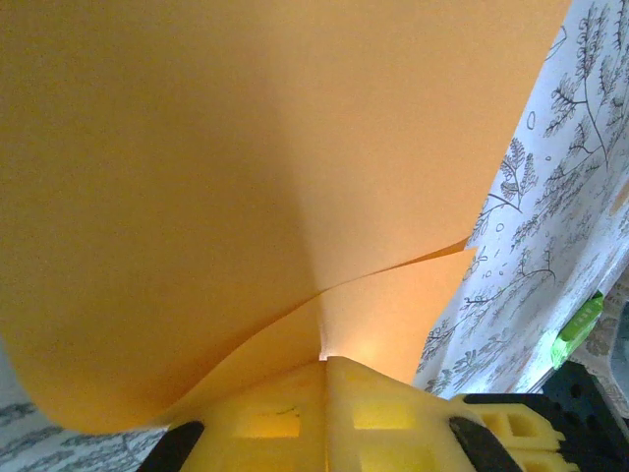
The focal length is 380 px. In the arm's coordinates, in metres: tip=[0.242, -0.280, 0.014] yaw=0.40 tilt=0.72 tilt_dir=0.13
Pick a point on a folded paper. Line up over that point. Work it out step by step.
Folded paper: at (246, 177)
Spot straight below the gripper: (322, 373)
Gap right in the picture ≈ -0.013 m
Gap up in the picture ≈ 0.059 m
Picture right, in the arm's axes = (cos(yaw), sin(yaw)) = (cos(0.40), sin(0.40)) = (0.921, 0.389)
Picture up, in the arm's axes = (-sin(yaw), cos(yaw)) = (-0.389, 0.921)
Move = gap right × picture right + gap up × picture up = -0.013 × (0.921, 0.389) + 0.059 × (-0.389, 0.921) = (-0.035, 0.049) m
Goal = tip + move = (0.242, -0.280) + (-0.035, 0.049) = (0.207, -0.231) m
Distance to move = √((-0.035)² + 0.049²) = 0.060 m
Lined up before moving (within 0.02 m)? 0.060 ≥ 0.02, so no
